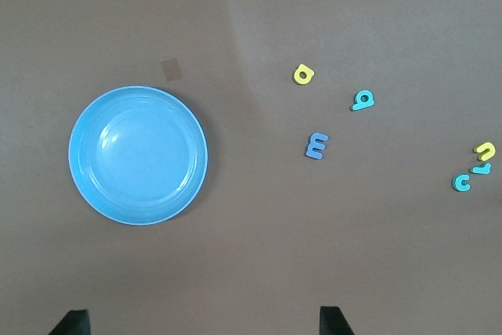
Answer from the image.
1. gripper to the blue plate at (x=138, y=149): go left or go right?
Left
2. From the camera's perspective on the wrist, up or down to point at the blue plate at (x=138, y=149)?
Up
3. By how much should the gripper move forward to bring its tips level with the blue plate at (x=138, y=149)?
16.1 in
